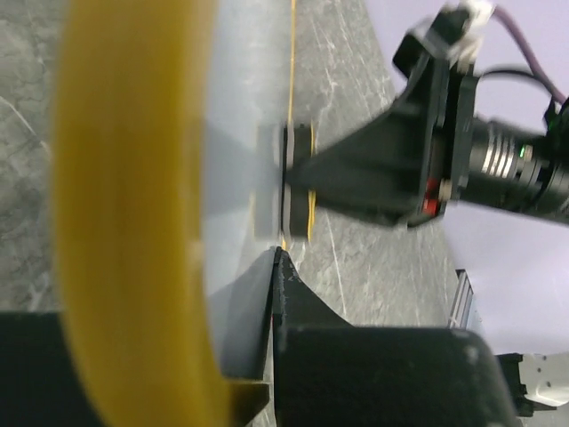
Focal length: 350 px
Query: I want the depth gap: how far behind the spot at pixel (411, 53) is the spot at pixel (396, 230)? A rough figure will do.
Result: ~317 mm
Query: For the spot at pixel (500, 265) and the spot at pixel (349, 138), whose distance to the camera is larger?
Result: The spot at pixel (500, 265)
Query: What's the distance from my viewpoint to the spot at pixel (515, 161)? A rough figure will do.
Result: ~208 mm
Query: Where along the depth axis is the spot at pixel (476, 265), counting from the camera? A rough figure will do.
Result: ~829 mm
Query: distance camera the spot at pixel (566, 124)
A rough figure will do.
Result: ~202 mm
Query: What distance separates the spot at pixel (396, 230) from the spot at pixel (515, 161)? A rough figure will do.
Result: ~380 mm
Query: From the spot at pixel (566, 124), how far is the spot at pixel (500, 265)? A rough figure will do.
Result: ~706 mm
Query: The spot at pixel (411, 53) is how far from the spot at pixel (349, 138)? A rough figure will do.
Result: ~108 mm
